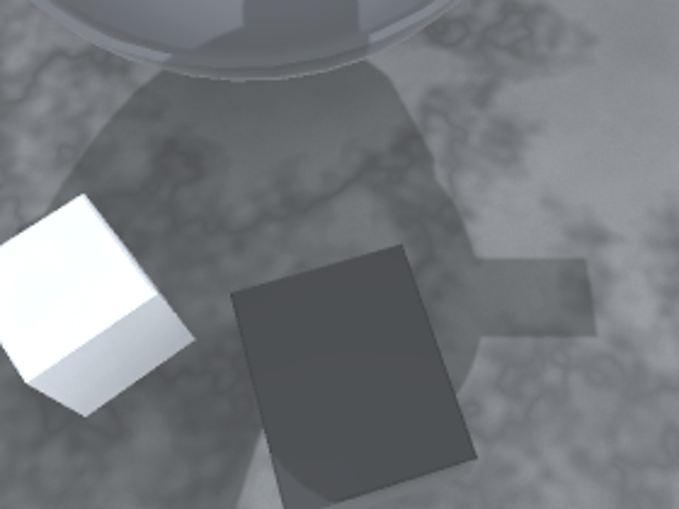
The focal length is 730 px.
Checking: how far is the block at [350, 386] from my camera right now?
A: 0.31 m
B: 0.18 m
B
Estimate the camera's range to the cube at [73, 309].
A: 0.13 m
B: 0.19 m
B
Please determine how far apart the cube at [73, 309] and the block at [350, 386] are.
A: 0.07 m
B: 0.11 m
A
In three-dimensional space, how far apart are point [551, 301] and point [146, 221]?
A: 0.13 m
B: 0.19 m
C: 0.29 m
A
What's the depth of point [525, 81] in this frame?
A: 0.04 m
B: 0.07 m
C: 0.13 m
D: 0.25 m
D
